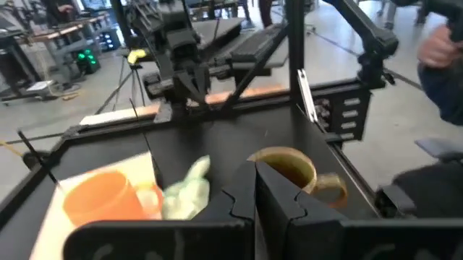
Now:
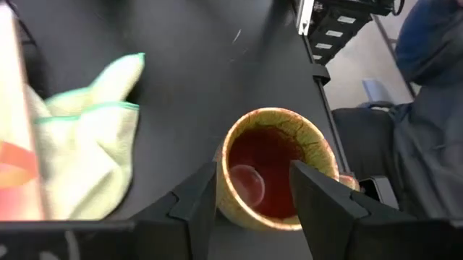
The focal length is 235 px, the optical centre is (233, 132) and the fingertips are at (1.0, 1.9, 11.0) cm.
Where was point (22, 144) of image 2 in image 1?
[155, 204]
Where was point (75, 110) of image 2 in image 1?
[177, 190]
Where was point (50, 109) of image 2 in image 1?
[165, 192]
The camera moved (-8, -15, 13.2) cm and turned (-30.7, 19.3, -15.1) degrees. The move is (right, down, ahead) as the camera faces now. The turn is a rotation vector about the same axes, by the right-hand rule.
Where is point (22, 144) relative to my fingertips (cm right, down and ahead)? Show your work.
In image 1: (155, 204)
Lens distortion: small
Without the rotation = (155, 204) rotated by (30.7, -19.3, 15.1) degrees = (48, 36)
Shift in y = 36 - 144 = -108 px
Pixels from centre = 36 - 132 = -96 px
Depth = (focal length * move down - pixels from centre * move ahead) / shift = (235 * (-15) - (-96) * 13.2) / (-108) = (-3525 - (-1267.2)) / (-108) = -2257.8 / (-108) = 20.9 cm
Right of the camera ~ -19.0 cm
Down from the camera ~ 1.1 cm
From the fingertips = (right, down, depth) - fingertips = (-19.0, 1.1, 20.9) - (1.0, 1.9, 11.0) = (-20.0, -0.8, 9.9) cm
Between the fingers? no
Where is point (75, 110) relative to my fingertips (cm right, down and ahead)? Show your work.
In image 1: (177, 190)
Lens distortion: small
Without the rotation = (177, 190) rotated by (30.7, -19.3, 15.1) degrees = (79, 27)
Shift in y = 27 - 110 = -83 px
Pixels from centre = 27 - 132 = -105 px
Depth = (focal length * move down - pixels from centre * move ahead) / shift = (235 * (-15) - (-105) * 13.2) / (-83) = (-3525 - (-1386)) / (-83) = -2139 / (-83) = 25.8 cm
Right of the camera = (x - centre x) * depth / focal length = (75 - 233) * 25.8 / 235 = -17.3 cm
Down from the camera = (y - centre y) * depth / focal length = (110 - 132) * 25.8 / 235 = -2.4 cm
From the fingertips = (right, down, depth) - fingertips = (-17.3, -2.4, 25.8) - (1.0, 1.9, 11.0) = (-18.3, -4.3, 14.8) cm
Between the fingers? no
